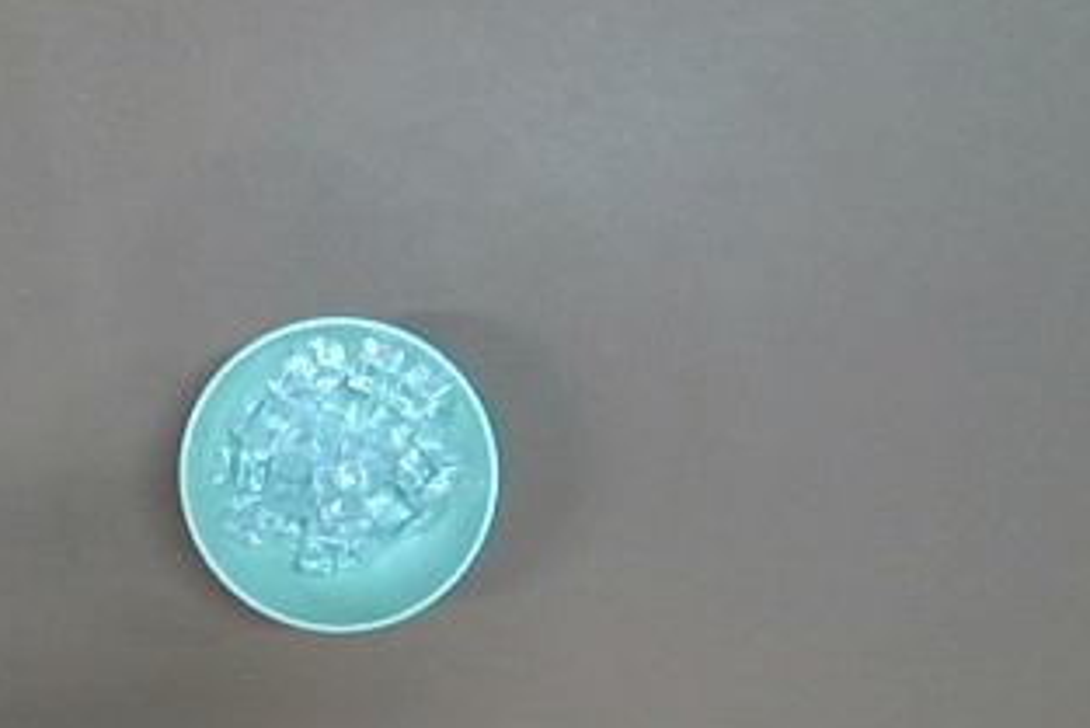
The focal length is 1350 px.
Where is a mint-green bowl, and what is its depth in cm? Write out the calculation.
Pixel: (367, 597)
Endpoints: (179, 475), (496, 475)
Size in pixels = 496 - 179 = 317 px
Physical size ~ 13.6 cm
Distance from the camera = focal length * physical size / size in pixels = 1350 * 13.6 / 317 = 57.9 cm
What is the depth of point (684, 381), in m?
0.615
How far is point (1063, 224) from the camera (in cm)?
60.5
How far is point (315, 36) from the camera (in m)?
0.590
